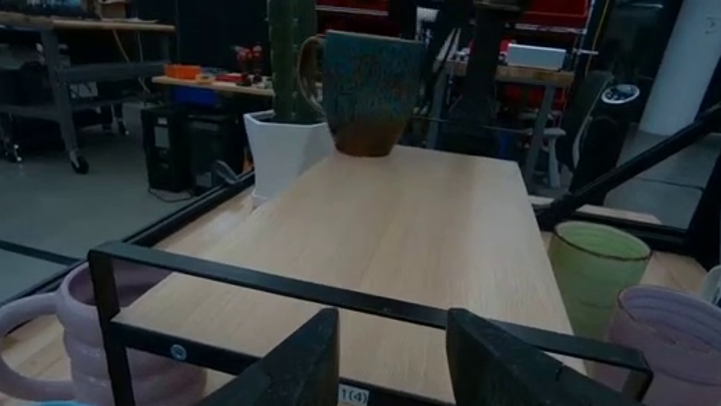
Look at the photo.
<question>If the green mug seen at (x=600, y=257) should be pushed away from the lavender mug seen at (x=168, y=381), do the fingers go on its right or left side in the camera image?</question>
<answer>left</answer>
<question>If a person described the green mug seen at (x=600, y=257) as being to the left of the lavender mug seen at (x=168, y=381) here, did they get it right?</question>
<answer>no</answer>
